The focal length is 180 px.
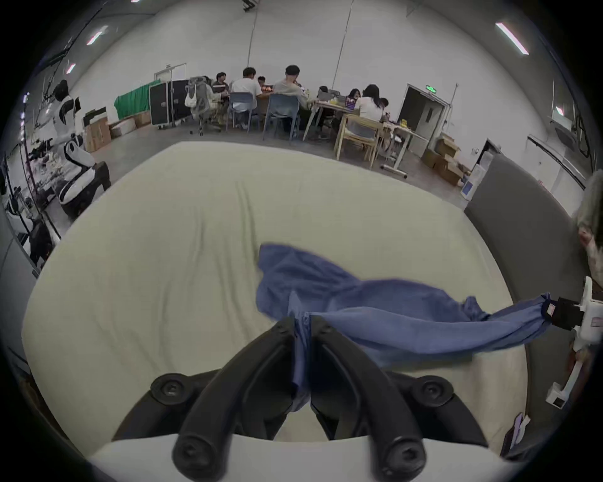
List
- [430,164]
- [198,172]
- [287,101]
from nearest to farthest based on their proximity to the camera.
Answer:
[198,172] < [287,101] < [430,164]

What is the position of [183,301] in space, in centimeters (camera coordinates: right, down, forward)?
(-21.3, 10.7, 26.4)

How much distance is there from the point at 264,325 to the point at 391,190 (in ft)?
2.518

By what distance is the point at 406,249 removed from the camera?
47.0 cm

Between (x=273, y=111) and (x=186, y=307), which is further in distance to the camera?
(x=273, y=111)

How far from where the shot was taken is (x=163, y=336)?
0.211m

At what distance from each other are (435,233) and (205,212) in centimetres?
79.7

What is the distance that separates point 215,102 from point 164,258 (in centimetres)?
360.1

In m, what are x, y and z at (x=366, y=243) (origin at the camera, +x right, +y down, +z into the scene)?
(0.169, 0.005, 0.454)

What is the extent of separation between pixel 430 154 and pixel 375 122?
373.7cm

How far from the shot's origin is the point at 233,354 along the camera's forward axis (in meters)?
0.226

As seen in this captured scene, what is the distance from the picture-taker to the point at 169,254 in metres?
0.323

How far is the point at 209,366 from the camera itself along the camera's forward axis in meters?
0.203

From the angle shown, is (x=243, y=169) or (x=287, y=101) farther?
(x=287, y=101)

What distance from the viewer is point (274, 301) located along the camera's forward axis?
0.302 metres

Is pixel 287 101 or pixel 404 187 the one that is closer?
pixel 404 187

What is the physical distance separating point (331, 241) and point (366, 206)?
0.253 metres

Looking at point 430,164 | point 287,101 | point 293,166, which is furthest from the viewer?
point 430,164

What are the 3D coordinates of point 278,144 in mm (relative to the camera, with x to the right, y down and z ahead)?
(-370, -1558, 2559)

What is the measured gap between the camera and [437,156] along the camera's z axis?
377.7 centimetres

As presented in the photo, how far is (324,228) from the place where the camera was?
0.468m

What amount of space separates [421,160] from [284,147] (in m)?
4.652

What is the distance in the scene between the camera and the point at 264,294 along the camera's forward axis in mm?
308
